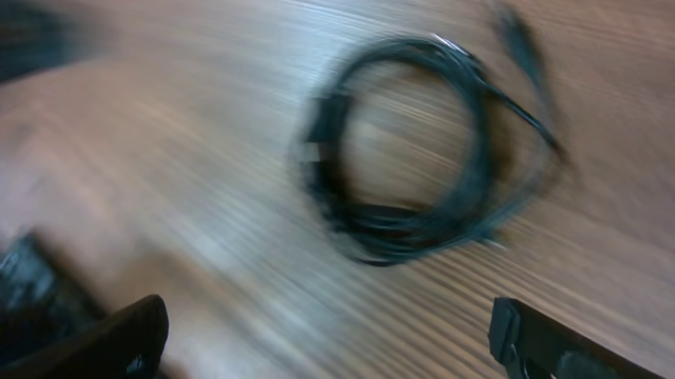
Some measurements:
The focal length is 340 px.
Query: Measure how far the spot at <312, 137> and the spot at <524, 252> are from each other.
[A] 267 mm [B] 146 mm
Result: [B]
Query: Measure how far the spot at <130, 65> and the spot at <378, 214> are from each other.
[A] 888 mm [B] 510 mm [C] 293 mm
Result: [C]
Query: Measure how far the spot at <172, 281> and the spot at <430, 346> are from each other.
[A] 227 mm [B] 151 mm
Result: [A]
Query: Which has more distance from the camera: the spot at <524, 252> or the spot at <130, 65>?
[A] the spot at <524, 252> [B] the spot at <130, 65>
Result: [B]
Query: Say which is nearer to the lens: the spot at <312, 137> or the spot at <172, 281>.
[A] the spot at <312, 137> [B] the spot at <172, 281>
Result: [A]
